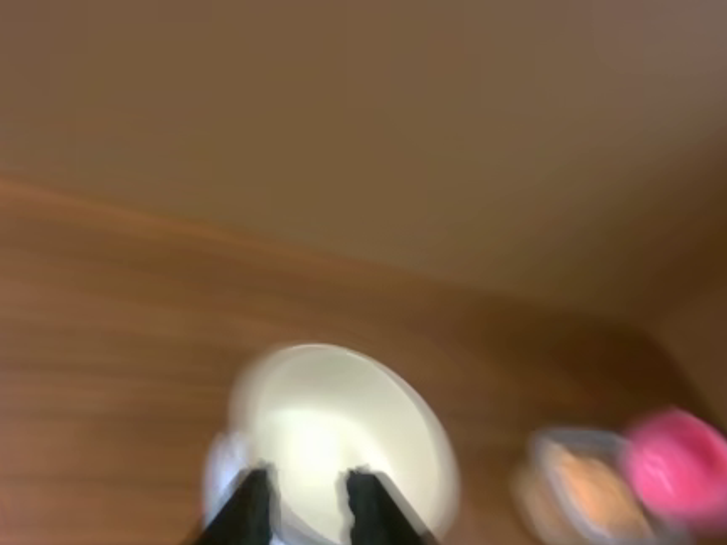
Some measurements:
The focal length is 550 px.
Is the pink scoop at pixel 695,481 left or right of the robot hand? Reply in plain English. Easy: right.
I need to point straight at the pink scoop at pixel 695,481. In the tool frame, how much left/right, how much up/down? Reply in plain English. Shift 28.0cm to the right and 22.4cm down.
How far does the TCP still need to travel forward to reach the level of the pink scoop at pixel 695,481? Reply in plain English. Around 23.4cm to go.
